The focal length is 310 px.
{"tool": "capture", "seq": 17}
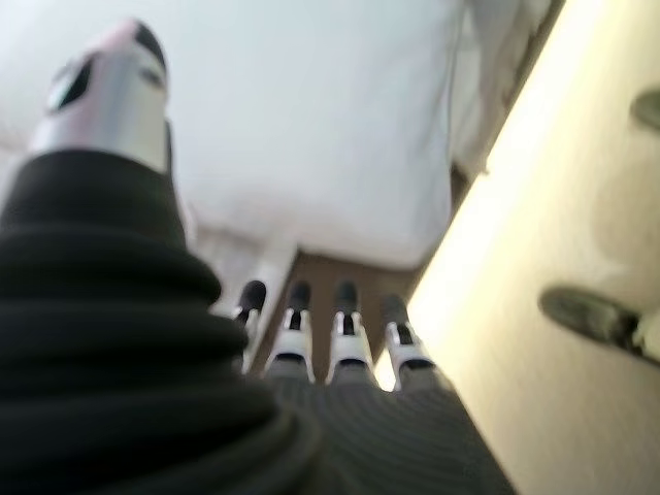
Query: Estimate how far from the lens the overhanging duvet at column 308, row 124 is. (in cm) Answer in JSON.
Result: {"estimate_cm": 22.3}
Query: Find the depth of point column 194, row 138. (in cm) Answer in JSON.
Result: {"estimate_cm": 25.6}
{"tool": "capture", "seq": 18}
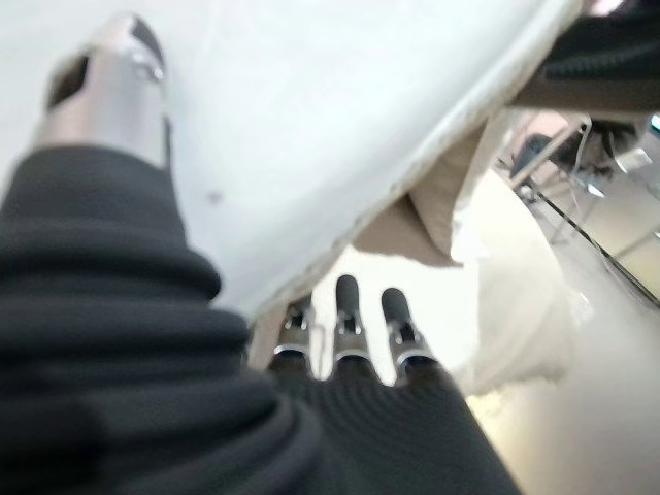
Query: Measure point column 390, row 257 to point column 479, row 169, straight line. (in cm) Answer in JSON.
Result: {"estimate_cm": 11.4}
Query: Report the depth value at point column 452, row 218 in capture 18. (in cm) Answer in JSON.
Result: {"estimate_cm": 29.0}
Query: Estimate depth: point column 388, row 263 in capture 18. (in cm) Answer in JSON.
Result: {"estimate_cm": 30.9}
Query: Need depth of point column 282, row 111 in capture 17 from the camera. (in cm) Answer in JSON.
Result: {"estimate_cm": 22.9}
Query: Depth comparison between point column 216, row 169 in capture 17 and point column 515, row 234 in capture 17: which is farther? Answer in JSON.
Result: {"estimate": "point column 515, row 234 in capture 17"}
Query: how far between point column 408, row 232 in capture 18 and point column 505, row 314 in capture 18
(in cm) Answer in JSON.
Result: {"estimate_cm": 28.1}
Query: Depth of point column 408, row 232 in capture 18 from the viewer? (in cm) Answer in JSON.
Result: {"estimate_cm": 33.6}
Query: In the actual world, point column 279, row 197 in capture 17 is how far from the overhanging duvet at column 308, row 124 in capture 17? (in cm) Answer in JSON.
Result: {"estimate_cm": 5.7}
